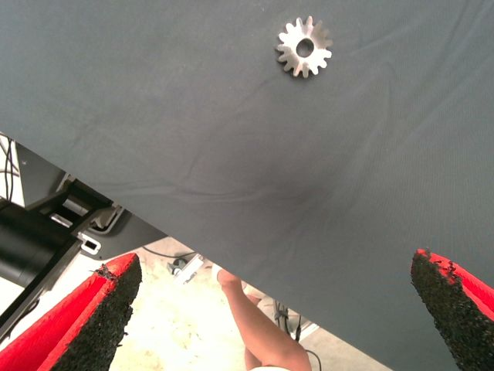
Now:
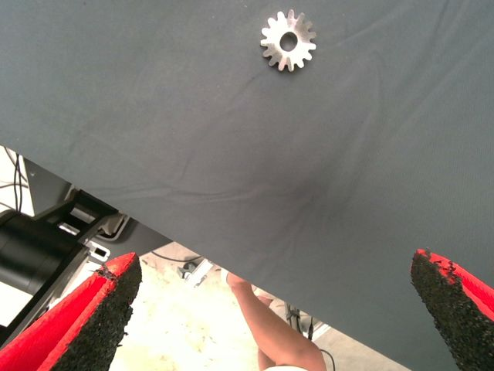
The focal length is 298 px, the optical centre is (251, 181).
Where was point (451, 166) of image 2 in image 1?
[453, 178]
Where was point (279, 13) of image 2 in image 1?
[298, 19]
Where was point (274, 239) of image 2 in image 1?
[275, 241]
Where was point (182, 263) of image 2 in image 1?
[172, 259]
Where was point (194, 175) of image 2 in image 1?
[200, 174]
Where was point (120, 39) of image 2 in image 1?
[134, 34]
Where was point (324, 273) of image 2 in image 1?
[322, 277]
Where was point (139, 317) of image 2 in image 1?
hidden
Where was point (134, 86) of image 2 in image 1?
[145, 83]
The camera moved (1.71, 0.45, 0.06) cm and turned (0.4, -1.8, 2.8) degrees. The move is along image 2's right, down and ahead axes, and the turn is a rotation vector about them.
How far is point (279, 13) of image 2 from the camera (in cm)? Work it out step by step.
Same point in image 1: (298, 19)
Lens distortion: small
With the camera's turn undone = (298, 19) rotated by (-0.4, 1.8, -2.8) degrees = (299, 19)
Disparity in x = 299 − 279 = 20 px
Pixels from centre = 299 − 251 = 48 px
Depth = (focal length × move right − pixels from centre × move ahead) ÷ disparity = (298 × 1.71 − 48 × 0.06) ÷ 20 = (509.58 − 2.88) ÷ 20 = 506.7 ÷ 20 = 25.3 cm
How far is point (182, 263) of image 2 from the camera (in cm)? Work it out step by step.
Same point in image 1: (172, 259)
Lens distortion: small
With the camera's turn undone = (172, 259) rotated by (-0.4, 1.8, -2.8) degrees = (186, 264)
Disparity in x = 186 − 182 = 4 px, too small to triangulate
Depth by eye ≈ 133.9 cm
